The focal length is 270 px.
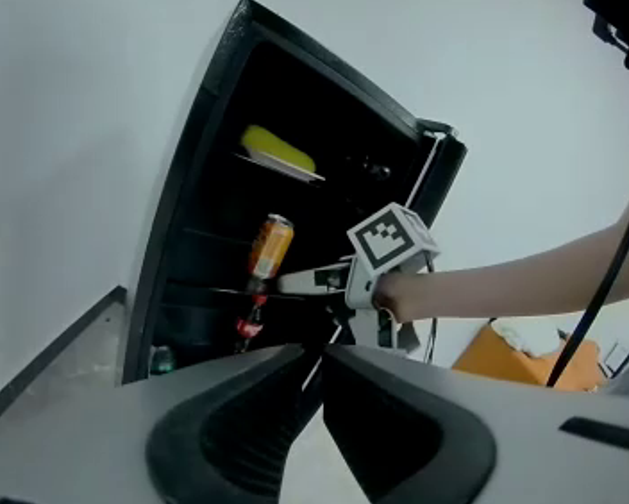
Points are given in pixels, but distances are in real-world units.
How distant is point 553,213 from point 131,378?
73.78 inches

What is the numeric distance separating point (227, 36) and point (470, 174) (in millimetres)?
1116

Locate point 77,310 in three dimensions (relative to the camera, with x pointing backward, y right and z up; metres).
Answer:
(-0.840, -0.896, -0.254)

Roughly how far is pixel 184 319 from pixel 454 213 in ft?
3.57

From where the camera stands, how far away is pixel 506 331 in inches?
52.82

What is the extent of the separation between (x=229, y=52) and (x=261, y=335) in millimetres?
591

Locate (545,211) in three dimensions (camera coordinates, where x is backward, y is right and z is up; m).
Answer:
(-1.206, 1.266, 0.176)

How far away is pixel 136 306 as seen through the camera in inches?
12.63

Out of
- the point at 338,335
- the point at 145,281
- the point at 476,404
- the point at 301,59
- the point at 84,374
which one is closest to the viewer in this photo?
the point at 476,404

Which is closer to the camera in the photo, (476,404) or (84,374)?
(476,404)

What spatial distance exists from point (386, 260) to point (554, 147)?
1523mm

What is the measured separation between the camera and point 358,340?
1.017ft

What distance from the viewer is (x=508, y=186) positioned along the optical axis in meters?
1.09

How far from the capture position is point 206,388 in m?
0.07

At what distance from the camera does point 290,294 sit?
14.19 inches

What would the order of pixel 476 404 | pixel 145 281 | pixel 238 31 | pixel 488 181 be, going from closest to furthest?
pixel 476 404, pixel 238 31, pixel 145 281, pixel 488 181

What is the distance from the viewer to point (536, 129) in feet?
3.29

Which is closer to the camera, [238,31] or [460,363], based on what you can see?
[238,31]

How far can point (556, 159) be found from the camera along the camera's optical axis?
1.10 m

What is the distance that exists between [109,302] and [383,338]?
1232 mm

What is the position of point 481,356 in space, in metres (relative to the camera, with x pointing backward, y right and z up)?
(-1.388, 0.941, -0.620)

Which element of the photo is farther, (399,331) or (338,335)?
(338,335)

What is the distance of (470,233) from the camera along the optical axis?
114.6cm
